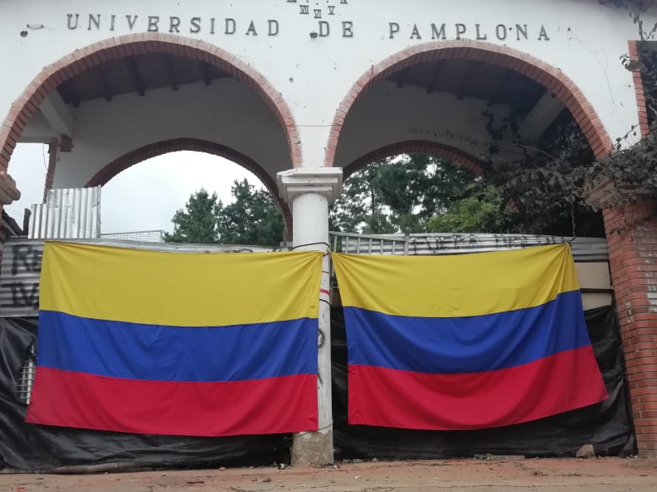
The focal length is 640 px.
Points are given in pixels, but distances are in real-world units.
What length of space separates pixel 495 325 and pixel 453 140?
4143 millimetres

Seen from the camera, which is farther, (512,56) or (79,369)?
(512,56)

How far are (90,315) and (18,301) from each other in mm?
895

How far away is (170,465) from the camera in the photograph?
239 inches

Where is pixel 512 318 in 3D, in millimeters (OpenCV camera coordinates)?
(1918, 760, 6717)

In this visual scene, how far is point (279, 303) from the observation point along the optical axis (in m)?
6.31

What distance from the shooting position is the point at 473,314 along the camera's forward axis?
22.0 feet

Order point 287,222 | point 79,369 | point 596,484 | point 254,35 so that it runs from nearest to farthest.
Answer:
point 596,484 → point 79,369 → point 254,35 → point 287,222

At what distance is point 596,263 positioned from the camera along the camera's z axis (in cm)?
733

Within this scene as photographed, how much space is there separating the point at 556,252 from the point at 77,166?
22.6 feet

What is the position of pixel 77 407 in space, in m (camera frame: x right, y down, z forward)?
(-2.37, 1.53, 5.96)

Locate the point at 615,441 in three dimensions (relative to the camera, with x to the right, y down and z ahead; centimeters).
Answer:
(299, 204, 670)

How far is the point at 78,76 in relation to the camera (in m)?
9.04

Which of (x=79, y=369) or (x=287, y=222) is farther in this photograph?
(x=287, y=222)

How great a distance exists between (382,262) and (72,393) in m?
3.31

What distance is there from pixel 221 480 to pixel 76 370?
6.34 ft

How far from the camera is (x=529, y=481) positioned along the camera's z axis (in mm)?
4660

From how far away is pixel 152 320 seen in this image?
6.25 metres

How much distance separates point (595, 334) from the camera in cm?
705

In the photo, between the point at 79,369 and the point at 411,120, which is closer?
the point at 79,369

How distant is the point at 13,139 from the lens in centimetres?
678

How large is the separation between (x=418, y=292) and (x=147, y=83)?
5.59 m

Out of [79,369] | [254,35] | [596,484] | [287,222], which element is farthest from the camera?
[287,222]
